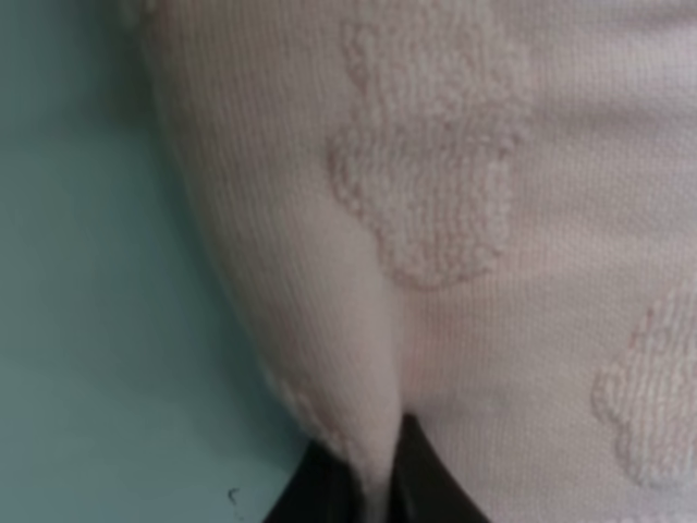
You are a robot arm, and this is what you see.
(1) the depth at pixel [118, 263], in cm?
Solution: Maybe 9.8cm.
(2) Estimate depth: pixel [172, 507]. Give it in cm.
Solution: Close to 11.1cm.
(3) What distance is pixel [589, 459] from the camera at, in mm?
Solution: Close to 106mm.
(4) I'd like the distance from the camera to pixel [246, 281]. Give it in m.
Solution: I'd say 0.092m.
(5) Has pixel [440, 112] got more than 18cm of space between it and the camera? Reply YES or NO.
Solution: NO
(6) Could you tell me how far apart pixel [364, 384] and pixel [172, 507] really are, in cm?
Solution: Estimated: 4.3cm.
